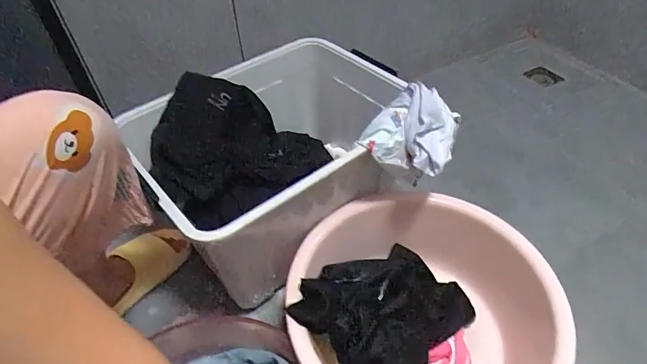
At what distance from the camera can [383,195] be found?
716mm

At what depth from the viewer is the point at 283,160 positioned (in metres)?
0.820

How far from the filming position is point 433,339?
2.046ft

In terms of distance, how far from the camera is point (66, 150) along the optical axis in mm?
396

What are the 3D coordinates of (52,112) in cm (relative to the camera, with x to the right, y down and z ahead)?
(-25.8, -6.7, 39.1)

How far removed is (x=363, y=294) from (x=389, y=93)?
359 millimetres

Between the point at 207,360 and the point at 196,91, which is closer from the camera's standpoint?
the point at 207,360

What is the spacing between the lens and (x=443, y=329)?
2.066 feet

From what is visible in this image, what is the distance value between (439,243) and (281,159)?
350 millimetres

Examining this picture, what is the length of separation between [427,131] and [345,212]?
19.7cm

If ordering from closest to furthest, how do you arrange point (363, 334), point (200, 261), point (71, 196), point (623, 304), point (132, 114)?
point (71, 196), point (363, 334), point (132, 114), point (200, 261), point (623, 304)

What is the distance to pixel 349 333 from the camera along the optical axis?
0.601 metres

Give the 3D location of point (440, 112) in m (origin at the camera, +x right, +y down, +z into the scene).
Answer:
(0.174, -0.104, 0.608)

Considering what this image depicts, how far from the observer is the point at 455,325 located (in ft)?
2.092

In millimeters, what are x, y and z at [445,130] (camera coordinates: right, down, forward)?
(183, -77, 613)

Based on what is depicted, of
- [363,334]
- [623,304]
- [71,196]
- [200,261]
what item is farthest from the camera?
[623,304]

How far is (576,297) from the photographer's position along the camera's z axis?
941 millimetres

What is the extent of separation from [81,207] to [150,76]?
309 mm

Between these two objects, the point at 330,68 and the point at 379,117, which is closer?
the point at 379,117

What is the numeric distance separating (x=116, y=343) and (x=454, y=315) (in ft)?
1.675

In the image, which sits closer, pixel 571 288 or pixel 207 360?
pixel 207 360

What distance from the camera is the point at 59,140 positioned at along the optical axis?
392 millimetres

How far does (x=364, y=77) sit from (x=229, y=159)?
297 mm
